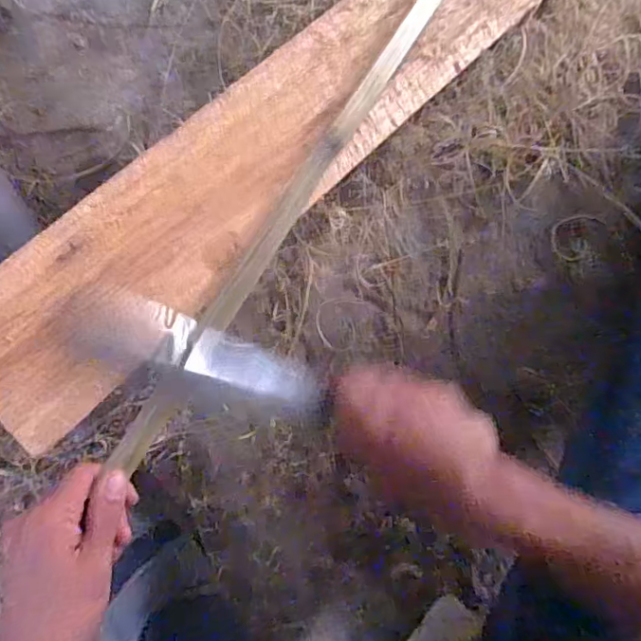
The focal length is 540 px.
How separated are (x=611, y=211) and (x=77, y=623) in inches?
22.02

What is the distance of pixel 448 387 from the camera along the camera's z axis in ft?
1.347

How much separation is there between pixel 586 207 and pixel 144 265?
440 mm

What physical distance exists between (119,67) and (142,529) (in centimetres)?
41.2

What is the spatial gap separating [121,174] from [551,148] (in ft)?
1.379

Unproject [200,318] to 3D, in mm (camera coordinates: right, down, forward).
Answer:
(-89, -3, 389)

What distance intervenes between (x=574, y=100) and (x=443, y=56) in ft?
0.553

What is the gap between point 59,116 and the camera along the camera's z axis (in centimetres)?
45.8

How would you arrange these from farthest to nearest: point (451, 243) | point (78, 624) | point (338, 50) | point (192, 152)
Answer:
point (451, 243) → point (338, 50) → point (192, 152) → point (78, 624)

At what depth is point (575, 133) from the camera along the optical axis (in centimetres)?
57.3

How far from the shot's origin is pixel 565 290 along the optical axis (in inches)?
22.56

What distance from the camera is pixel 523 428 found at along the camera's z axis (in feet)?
1.857

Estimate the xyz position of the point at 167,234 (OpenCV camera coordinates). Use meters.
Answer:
(-0.112, -0.063, 0.379)

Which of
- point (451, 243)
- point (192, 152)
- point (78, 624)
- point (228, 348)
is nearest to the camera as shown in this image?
point (78, 624)

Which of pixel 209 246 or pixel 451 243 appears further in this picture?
pixel 451 243

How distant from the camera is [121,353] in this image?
0.370 m

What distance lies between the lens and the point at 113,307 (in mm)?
366

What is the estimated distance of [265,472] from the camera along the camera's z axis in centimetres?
51.3

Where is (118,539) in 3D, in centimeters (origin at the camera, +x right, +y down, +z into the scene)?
(-13.0, 13.8, 34.0)

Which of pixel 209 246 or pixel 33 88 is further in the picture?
pixel 33 88

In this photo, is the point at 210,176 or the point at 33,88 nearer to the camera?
the point at 210,176

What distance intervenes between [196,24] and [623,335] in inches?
19.52

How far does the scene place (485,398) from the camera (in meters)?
0.567
